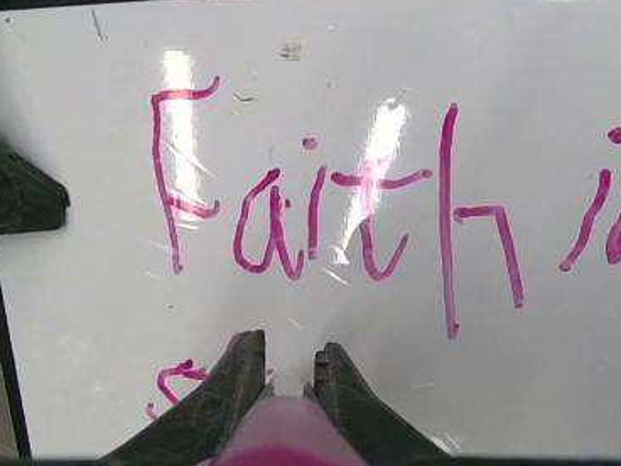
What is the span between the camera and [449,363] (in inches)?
6.98

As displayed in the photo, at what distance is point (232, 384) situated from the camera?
4.41 inches

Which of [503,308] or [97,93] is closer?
[503,308]

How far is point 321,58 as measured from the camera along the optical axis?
0.555 feet

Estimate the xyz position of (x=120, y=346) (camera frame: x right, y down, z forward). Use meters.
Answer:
(-0.062, 0.038, 0.214)

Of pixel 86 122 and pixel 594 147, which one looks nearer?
pixel 594 147

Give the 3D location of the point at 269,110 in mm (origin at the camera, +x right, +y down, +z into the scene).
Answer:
(-11, -32, 177)

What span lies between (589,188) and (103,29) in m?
0.14

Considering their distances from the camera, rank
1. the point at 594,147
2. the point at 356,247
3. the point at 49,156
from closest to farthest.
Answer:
the point at 594,147
the point at 356,247
the point at 49,156

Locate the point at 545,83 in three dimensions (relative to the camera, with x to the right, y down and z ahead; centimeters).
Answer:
(5.4, -3.4, 15.3)

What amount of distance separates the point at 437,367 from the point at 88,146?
0.12m

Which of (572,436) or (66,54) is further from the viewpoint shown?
(66,54)

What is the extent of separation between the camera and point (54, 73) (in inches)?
7.74

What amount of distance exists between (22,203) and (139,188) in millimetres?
37

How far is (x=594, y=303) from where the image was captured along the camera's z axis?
6.34 inches

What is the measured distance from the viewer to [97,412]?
22.5cm

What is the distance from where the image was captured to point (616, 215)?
0.508 ft

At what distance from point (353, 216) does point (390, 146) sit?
0.02 m

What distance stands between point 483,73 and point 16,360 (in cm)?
18.3

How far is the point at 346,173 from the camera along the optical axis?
0.17m

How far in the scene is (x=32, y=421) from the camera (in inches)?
9.31

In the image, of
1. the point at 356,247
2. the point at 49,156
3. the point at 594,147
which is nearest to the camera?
the point at 594,147

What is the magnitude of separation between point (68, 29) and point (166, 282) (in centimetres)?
7.8
